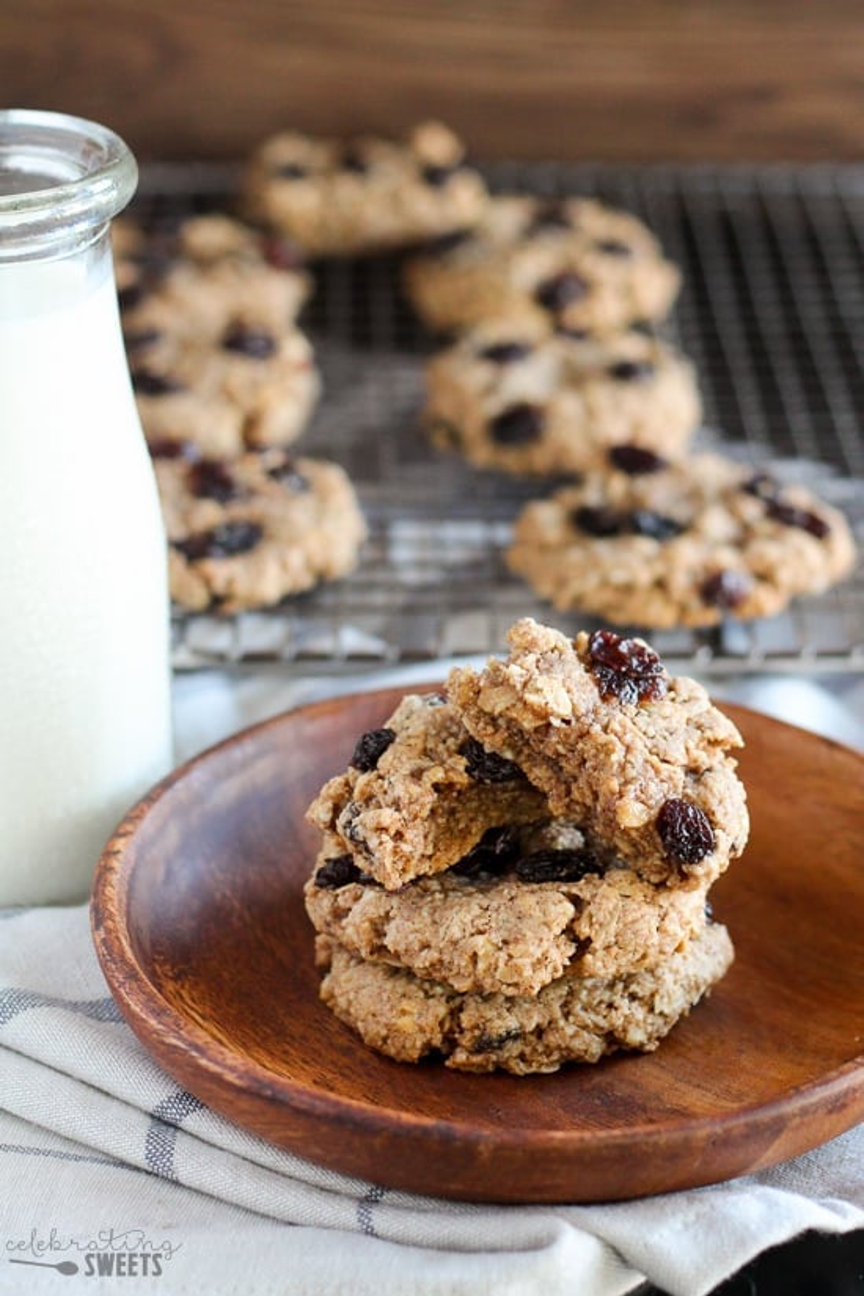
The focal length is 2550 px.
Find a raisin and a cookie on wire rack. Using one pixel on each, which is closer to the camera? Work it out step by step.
Raisin: at (220, 541), depth ≈ 56.0 cm
Cookie on wire rack: at (560, 398), depth ≈ 61.9 cm
Depths: 56.0 < 61.9
Answer: raisin
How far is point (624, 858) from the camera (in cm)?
42.0
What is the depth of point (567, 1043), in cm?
41.9
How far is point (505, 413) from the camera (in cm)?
61.4
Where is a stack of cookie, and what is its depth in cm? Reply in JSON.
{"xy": [528, 858], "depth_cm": 42.5}
